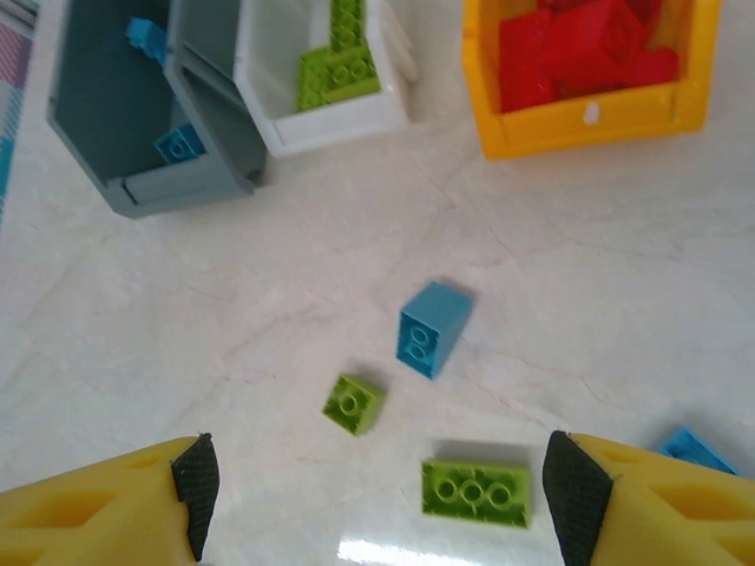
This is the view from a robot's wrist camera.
Would choosing the small lime brick @ (352, 405) be an error if the request was for whichever of the small lime brick @ (352, 405) and the longer lime brick @ (474, 491) is further left in the image? -> no
If the image were flipped so that left becomes right, which side of the small lime brick @ (352, 405) would the longer lime brick @ (474, 491) be on, left or right? -> left
